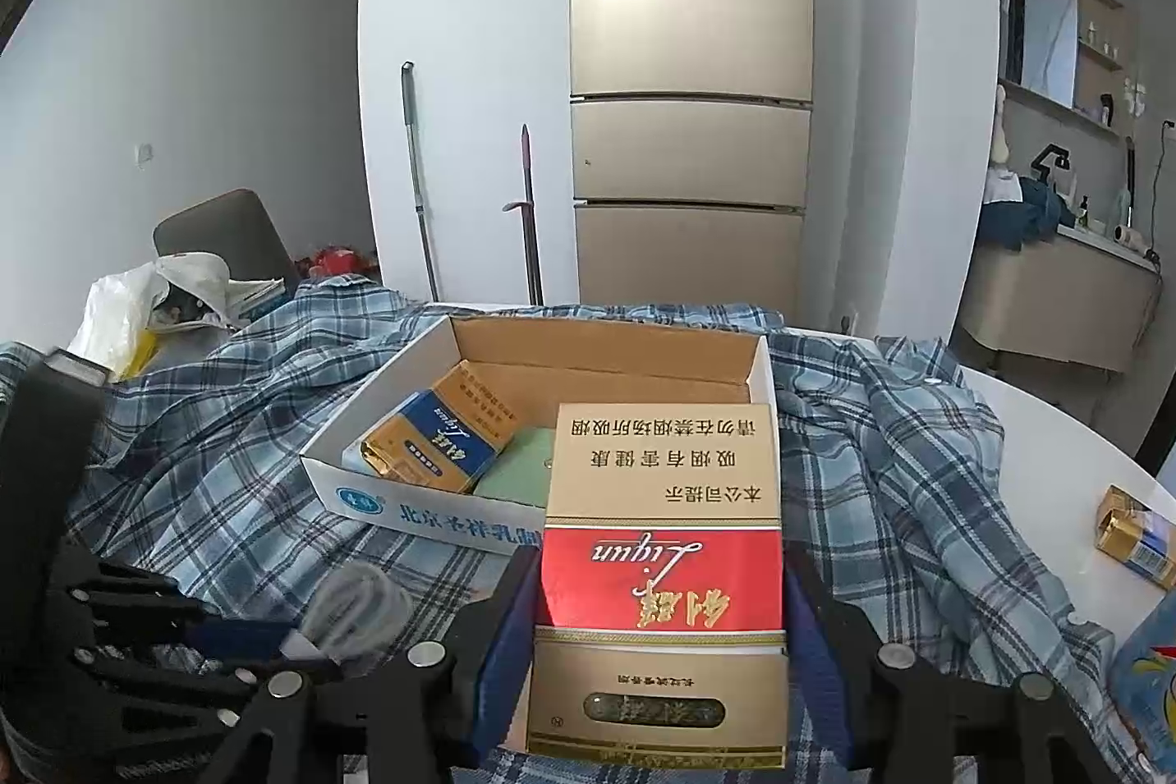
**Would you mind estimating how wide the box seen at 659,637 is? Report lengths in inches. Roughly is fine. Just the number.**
2

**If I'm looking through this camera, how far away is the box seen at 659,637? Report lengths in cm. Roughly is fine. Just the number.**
10

